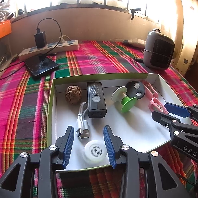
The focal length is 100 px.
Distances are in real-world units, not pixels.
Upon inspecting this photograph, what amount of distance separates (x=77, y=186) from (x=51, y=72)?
252 millimetres

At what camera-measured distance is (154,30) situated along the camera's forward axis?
25.5 centimetres

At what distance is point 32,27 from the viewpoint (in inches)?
12.56

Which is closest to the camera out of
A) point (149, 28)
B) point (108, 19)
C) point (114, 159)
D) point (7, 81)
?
point (114, 159)

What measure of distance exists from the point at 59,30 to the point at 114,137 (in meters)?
0.535

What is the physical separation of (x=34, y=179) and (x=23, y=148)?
51mm

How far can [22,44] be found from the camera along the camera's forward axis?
349mm

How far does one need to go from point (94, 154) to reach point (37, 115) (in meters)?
0.118

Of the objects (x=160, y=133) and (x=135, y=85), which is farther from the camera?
(x=135, y=85)

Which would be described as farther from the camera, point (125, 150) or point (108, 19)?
point (108, 19)

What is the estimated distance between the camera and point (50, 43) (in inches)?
16.53

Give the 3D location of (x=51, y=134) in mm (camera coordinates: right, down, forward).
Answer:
(-57, 43, 105)

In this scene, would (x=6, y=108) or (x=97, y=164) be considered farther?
(x=6, y=108)

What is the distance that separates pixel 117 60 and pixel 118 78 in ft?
0.479

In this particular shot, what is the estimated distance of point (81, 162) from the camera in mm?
107

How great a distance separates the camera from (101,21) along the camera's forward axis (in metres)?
0.418

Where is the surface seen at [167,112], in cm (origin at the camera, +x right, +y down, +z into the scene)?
(13.3, 2.4, 15.8)

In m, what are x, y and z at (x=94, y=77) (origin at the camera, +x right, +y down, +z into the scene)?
(-0.008, -0.040, 0.179)

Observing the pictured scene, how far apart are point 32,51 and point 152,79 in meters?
0.423

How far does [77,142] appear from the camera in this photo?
0.409 ft

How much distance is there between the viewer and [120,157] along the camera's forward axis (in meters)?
0.071

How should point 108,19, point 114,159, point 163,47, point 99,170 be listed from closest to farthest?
point 114,159
point 99,170
point 163,47
point 108,19

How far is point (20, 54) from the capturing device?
28.0 cm
